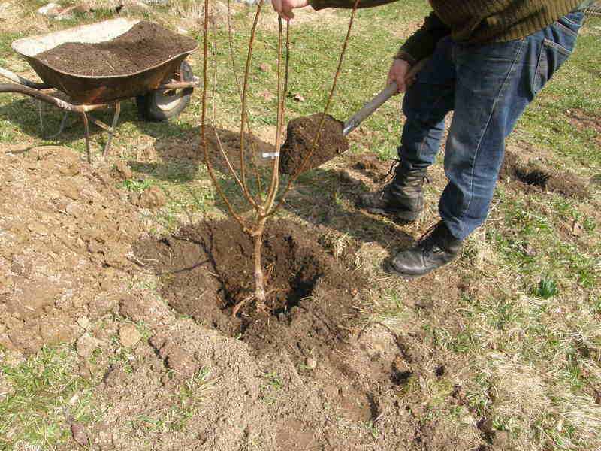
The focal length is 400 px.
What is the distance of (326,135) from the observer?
3.10 metres

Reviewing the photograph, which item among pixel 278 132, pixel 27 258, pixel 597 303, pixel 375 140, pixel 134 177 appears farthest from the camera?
pixel 375 140

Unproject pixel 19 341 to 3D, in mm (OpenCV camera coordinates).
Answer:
(-1333, 551, 1903)

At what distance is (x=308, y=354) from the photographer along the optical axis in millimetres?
2094

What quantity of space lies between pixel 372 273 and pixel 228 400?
1.20 metres

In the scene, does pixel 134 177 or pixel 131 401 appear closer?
pixel 131 401

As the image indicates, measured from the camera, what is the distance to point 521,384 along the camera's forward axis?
2047 millimetres

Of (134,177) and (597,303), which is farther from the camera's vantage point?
(134,177)

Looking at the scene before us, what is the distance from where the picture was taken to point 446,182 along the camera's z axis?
3602 millimetres

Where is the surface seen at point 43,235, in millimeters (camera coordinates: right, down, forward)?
(-1388, 55, 2168)

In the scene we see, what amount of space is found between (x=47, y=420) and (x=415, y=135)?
8.31 ft

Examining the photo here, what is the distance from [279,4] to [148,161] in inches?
81.8

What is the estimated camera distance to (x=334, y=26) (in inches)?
329

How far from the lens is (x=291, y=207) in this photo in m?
3.06

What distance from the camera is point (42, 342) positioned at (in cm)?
196

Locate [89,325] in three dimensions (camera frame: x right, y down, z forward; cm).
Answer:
(-110, 52, 208)

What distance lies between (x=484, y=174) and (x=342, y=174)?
146 cm

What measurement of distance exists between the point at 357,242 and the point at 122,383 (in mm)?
1679

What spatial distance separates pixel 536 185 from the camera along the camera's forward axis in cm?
369

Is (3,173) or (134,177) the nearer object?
(3,173)

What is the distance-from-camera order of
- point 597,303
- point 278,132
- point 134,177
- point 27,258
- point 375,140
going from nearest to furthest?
point 278,132 → point 27,258 → point 597,303 → point 134,177 → point 375,140

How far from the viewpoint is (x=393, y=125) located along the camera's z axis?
4.46 metres

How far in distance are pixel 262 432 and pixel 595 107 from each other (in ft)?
20.7
